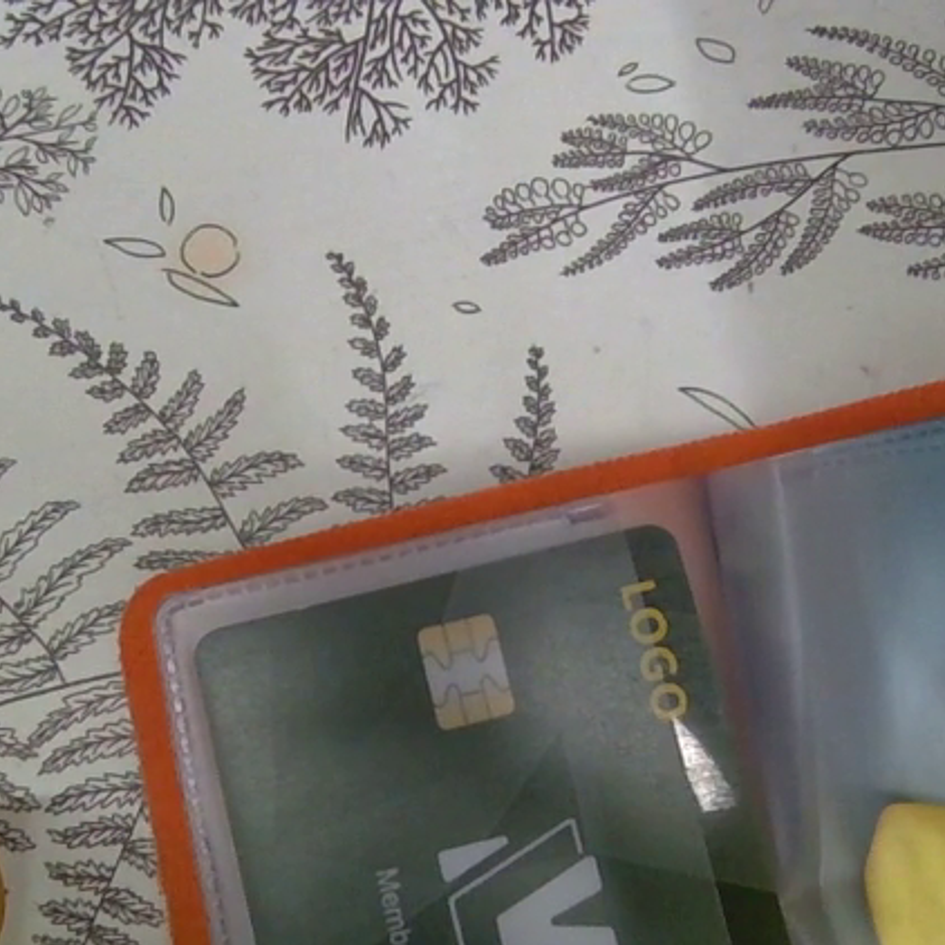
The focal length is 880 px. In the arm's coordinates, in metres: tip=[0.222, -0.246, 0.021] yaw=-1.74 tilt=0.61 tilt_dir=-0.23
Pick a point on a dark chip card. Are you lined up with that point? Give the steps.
Dark chip card: at (453, 784)
Going straight down, the gripper lands at: (431, 857)
Offset right in the picture ~ 0.003 m
Offset up in the picture ~ 0.008 m
Picture right, in the arm's axes = (cos(yaw), sin(yaw)) = (cos(-1.74), sin(-1.74)) = (-0.168, -0.986)
Picture up, in the arm's axes = (-sin(yaw), cos(yaw)) = (0.986, -0.168)
Move = offset right * picture right + offset up * picture up = 0.003 * (-0.168, -0.986) + 0.008 * (0.986, -0.168) = (0.007, -0.004) m
New position = tip + move = (0.222, -0.246) + (0.007, -0.004) = (0.229, -0.250) m
Distance to move = sqrt(0.007**2 + (-0.004)**2) = 0.008 m
Lined up (within 0.02 m)? 0.008 < 0.02, so yes
